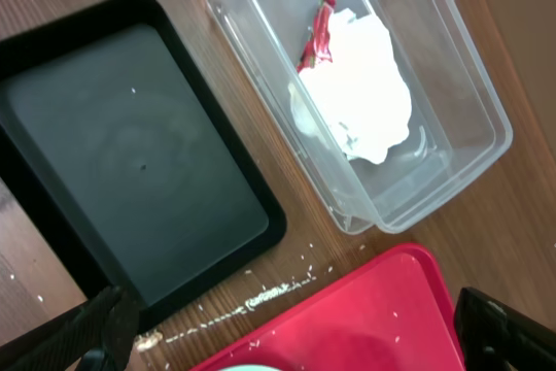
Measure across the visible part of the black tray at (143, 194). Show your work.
Real span ≈ 27.7 cm
Opposite edges: (39, 27), (199, 294)
Span in the image = √((199 - 39)² + (294 - 27)²) = 311 px
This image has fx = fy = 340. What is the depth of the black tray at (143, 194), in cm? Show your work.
Distance from the camera = focal length · real span / span in the image = 340 · 27.7 / 311 = 30.3 cm
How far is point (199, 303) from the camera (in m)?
0.349
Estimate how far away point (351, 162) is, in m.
0.396
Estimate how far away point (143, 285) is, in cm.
33.1
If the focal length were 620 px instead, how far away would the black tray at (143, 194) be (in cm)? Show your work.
Distance from the camera = focal length · real span / span in the image = 620 · 27.7 / 311 = 55.2 cm
